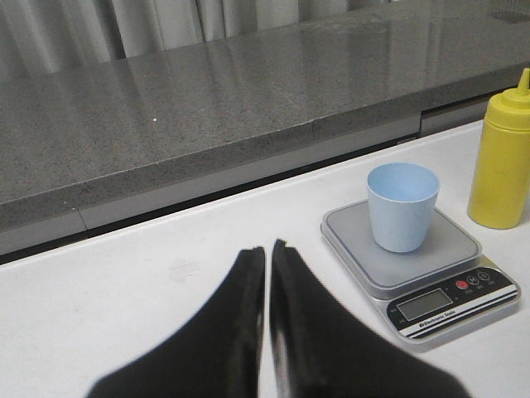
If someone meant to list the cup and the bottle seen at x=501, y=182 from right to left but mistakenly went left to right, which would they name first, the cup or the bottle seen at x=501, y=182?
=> the cup
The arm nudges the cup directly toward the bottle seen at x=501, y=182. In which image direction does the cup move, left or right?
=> right
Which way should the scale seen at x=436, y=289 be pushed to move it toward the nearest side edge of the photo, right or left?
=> right
